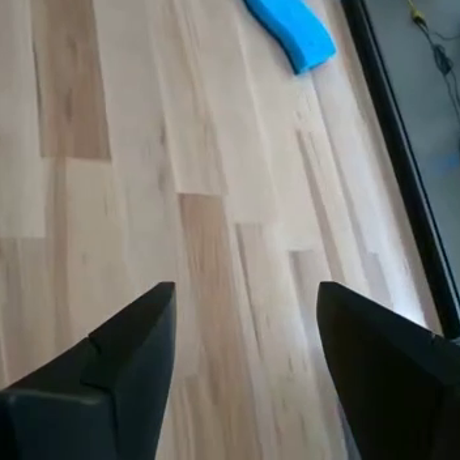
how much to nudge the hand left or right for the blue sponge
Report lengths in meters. Right by 0.051 m
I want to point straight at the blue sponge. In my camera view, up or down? Up
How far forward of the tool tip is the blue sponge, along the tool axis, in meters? 0.349 m
